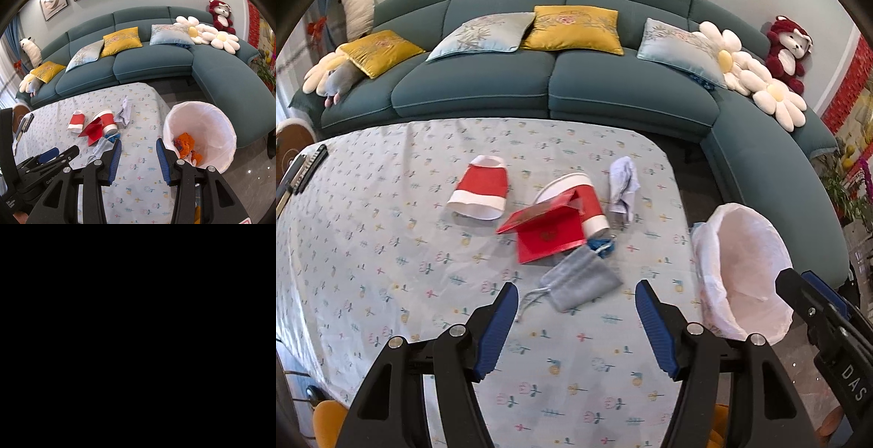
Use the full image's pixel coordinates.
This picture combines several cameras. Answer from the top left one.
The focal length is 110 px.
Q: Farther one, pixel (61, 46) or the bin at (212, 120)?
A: Probably pixel (61, 46).
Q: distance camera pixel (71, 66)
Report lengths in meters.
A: The camera is 0.875 m from pixel (71, 66).
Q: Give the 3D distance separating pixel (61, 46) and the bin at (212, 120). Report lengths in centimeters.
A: roughly 191.0 cm
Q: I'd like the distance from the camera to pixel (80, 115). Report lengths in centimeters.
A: About 37.6 cm.
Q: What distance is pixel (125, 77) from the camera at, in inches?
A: About 33.9 in from the camera.
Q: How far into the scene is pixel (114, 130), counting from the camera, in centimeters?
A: The camera is 32.8 cm from pixel (114, 130).
